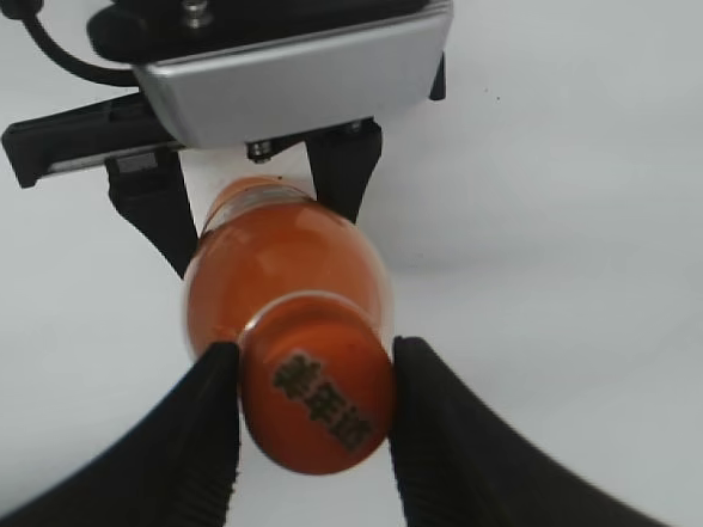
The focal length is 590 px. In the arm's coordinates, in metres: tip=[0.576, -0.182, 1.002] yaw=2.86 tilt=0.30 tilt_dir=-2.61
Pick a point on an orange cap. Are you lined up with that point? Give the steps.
Orange cap: at (318, 403)
Spot straight below the gripper: (317, 387)
Error right in the picture: about -0.003 m
Error up in the picture: about 0.002 m
Picture right, in the arm's axes = (cos(yaw), sin(yaw)) = (cos(2.86), sin(2.86)) = (-0.961, 0.278)
Picture up, in the arm's axes = (-sin(yaw), cos(yaw)) = (-0.278, -0.961)
Move = error right * picture right + error up * picture up = -0.003 * (-0.961, 0.278) + 0.002 * (-0.278, -0.961) = (0.002, -0.003) m
Goal = tip + move = (0.576, -0.182) + (0.002, -0.003) = (0.578, -0.185) m
Length of the move = sqrt(0.002^2 + (-0.003)^2) = 0.004 m
Lined up (within 0.02 m)? 0.004 < 0.02, so yes
